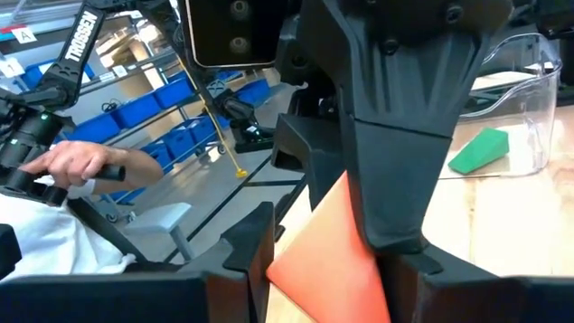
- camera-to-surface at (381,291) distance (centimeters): 7.8
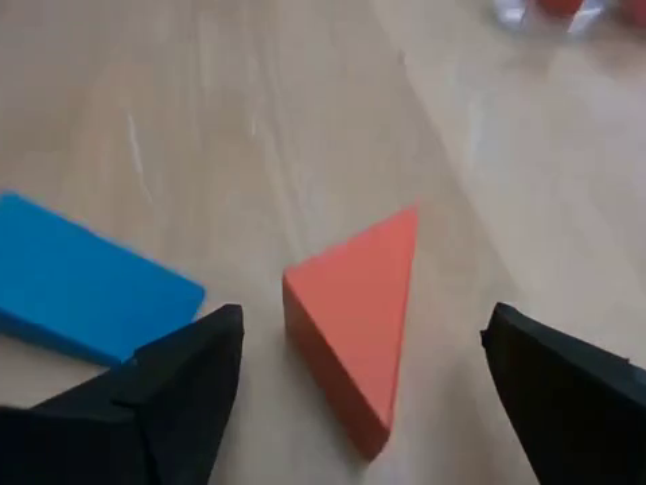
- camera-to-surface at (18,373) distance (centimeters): 11.1
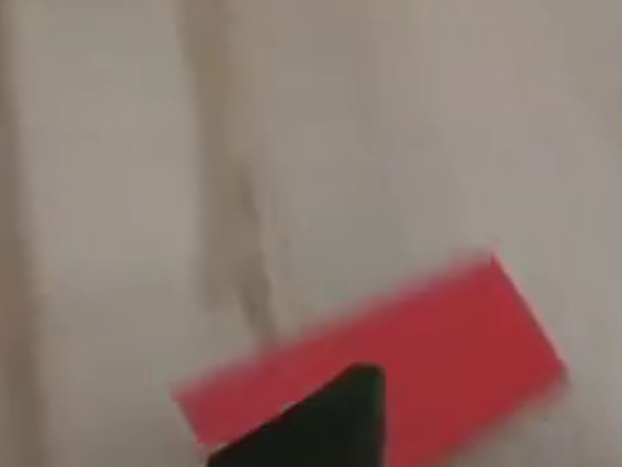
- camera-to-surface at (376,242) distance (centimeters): 16.8
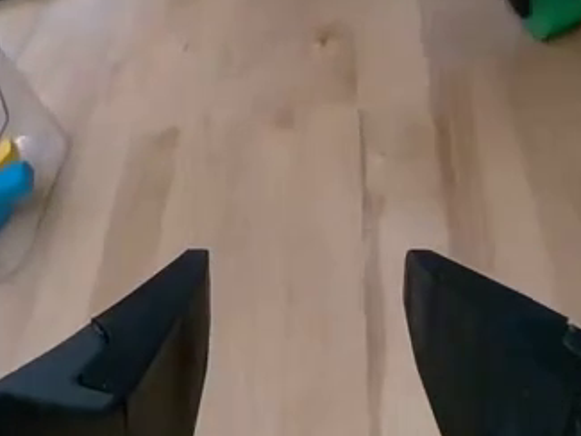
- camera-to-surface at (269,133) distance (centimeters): 41.6
